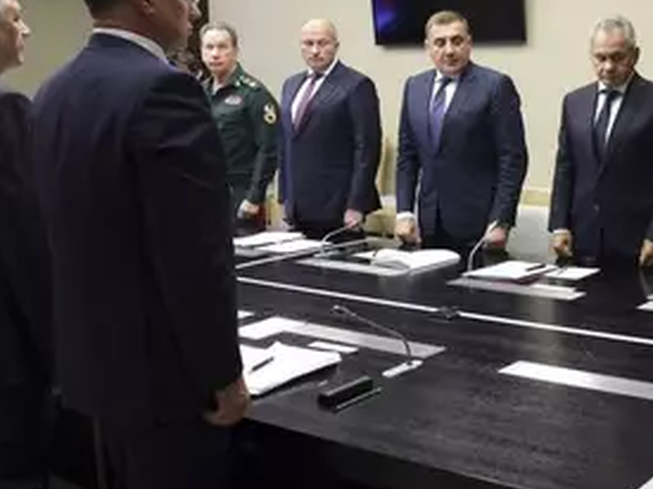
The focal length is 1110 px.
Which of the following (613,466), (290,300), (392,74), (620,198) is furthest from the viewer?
(392,74)

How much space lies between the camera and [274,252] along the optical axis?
3897 mm

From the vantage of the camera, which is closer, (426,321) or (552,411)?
(552,411)

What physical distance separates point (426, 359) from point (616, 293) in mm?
821

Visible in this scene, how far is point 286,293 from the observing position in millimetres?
3182

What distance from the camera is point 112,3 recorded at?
2007 mm

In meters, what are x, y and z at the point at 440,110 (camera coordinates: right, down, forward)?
(0.44, -0.51, 4.26)

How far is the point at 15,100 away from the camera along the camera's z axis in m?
2.43

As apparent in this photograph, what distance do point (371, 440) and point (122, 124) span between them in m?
0.68

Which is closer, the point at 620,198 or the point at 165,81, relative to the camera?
the point at 165,81

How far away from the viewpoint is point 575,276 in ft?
10.5

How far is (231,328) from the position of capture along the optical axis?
1.89 meters

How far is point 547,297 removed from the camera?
2.98 metres

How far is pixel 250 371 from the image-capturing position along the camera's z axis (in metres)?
2.32

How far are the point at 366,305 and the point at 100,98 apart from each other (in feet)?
4.11

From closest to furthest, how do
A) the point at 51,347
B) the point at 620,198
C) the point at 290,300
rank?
the point at 51,347 → the point at 290,300 → the point at 620,198

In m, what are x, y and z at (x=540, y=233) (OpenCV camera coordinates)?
(0.81, -0.04, 4.15)

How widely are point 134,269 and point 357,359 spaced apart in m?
0.71

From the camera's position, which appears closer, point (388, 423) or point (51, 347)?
point (388, 423)

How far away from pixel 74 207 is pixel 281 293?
1320mm

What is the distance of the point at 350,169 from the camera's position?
475 cm

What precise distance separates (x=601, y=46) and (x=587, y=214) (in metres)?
0.57

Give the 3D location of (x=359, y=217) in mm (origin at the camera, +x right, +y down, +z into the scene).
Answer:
(135, -108, 4432)
